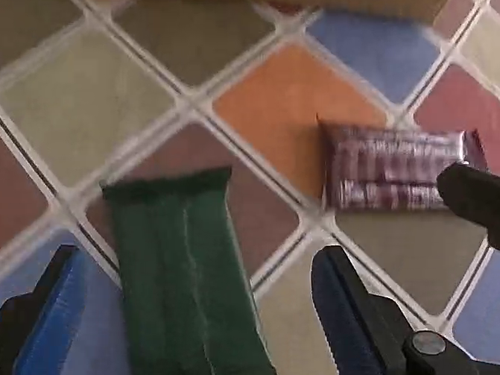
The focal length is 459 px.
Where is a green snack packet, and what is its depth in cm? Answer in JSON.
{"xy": [187, 287], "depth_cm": 16.0}
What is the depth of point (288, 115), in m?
0.21
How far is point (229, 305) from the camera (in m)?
0.16
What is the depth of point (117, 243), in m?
0.17
